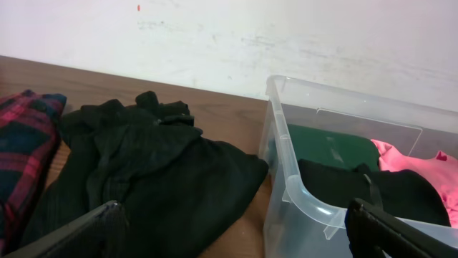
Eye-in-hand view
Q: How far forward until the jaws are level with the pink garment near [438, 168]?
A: 23.8 centimeters from the fingertips.
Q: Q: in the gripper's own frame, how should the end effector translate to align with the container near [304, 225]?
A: Go 5.7 centimeters right and 7.1 centimeters down.
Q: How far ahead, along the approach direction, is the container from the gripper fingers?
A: Looks like 5.6 centimeters.
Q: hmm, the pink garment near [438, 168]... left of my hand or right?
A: From what I can see, right.
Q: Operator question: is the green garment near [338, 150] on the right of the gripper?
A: yes
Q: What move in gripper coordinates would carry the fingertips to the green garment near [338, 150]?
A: It's 15.7 centimeters right, 10.3 centimeters down and 22.0 centimeters forward in the gripper's frame.
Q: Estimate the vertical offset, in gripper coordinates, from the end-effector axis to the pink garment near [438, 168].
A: The TCP, moving up or down in the gripper's own frame to center on the pink garment near [438, 168], needs to go 14.9 centimeters down.
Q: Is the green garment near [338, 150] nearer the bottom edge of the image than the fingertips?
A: No.
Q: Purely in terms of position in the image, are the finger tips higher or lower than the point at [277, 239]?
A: In the image, the finger tips appear higher than the point at [277, 239].
